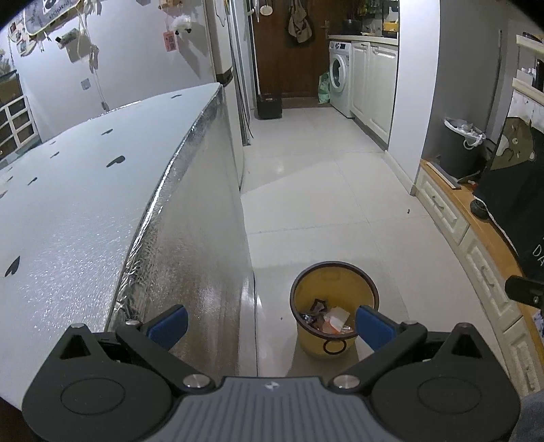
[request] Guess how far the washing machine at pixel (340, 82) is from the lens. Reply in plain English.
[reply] Somewhere near 7.0 feet.
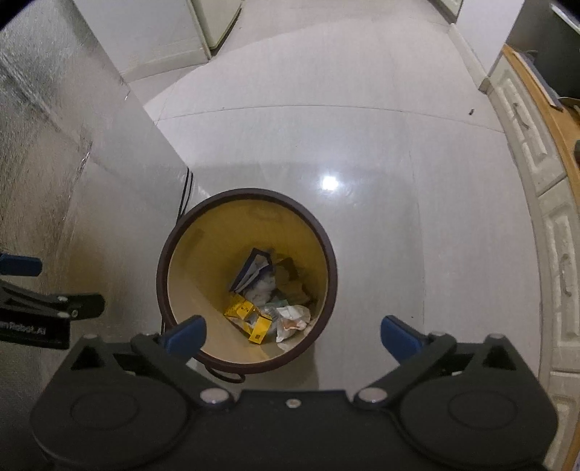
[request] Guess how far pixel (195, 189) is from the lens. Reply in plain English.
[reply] Somewhere near 2.2 feet.
